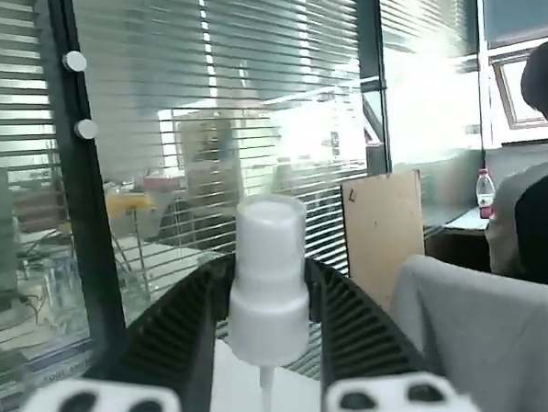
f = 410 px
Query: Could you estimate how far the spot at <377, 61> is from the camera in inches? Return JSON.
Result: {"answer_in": 47.1}
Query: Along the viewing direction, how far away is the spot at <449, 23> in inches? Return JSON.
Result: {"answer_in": 62.0}
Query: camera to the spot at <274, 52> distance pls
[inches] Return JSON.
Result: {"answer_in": 36.4}
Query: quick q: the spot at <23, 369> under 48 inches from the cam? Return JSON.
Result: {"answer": true}
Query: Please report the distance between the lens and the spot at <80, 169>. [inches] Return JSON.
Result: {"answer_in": 24.9}
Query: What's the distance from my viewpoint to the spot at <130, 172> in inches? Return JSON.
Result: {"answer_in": 27.1}
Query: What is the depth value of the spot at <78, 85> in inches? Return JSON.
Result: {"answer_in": 24.6}
